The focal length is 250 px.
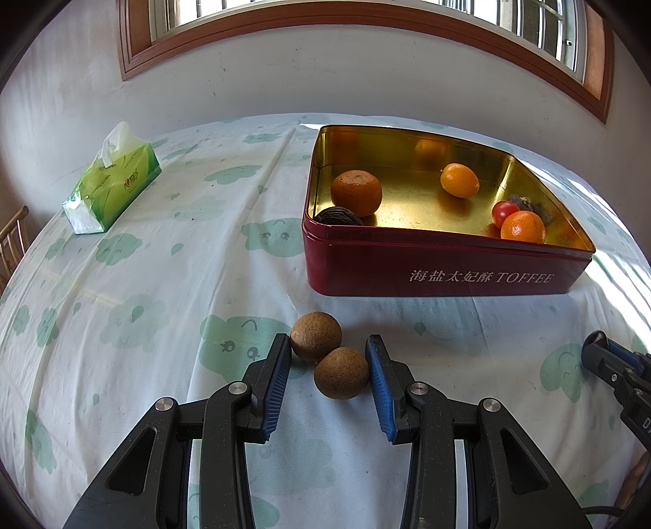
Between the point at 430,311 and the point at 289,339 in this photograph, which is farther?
the point at 430,311

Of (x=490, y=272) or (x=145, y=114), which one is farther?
(x=145, y=114)

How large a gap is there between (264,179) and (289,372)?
0.203m

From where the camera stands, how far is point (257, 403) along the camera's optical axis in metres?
0.069

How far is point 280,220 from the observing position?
0.197 m

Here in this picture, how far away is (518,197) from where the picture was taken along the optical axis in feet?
0.644

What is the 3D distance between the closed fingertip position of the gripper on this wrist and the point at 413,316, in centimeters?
5.3

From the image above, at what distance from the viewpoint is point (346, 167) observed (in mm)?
254

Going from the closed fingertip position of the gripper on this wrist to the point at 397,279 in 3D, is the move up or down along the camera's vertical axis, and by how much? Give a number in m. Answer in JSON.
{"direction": "up", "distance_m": 0.032}

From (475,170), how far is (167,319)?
341 mm

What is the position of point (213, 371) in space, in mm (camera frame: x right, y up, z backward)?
(-60, -51, -116)

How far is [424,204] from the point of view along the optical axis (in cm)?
21.4

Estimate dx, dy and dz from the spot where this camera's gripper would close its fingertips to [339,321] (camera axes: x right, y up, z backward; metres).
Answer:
(0.008, 0.009, -0.008)

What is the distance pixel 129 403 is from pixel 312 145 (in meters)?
0.342

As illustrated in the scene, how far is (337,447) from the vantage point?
0.094m

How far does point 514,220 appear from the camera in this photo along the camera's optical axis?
15.2 centimetres

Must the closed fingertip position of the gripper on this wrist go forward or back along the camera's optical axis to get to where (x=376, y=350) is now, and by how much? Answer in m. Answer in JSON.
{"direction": "back", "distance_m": 0.029}

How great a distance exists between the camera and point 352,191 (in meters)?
0.178

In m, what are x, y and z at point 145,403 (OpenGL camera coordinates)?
(-0.102, -0.072, -0.099)

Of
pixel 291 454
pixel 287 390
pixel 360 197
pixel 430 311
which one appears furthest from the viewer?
pixel 360 197

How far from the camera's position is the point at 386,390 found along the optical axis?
0.075 meters

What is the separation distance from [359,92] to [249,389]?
62.6 cm

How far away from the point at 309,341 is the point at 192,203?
0.200 metres

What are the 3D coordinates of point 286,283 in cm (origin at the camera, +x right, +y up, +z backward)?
(-2.5, -0.5, -15.6)

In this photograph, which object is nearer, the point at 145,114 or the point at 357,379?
the point at 357,379

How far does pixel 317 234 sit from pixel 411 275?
5.6 cm

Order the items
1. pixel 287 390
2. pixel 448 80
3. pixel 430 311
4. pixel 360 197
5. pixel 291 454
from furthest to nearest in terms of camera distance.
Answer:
1. pixel 448 80
2. pixel 360 197
3. pixel 430 311
4. pixel 287 390
5. pixel 291 454
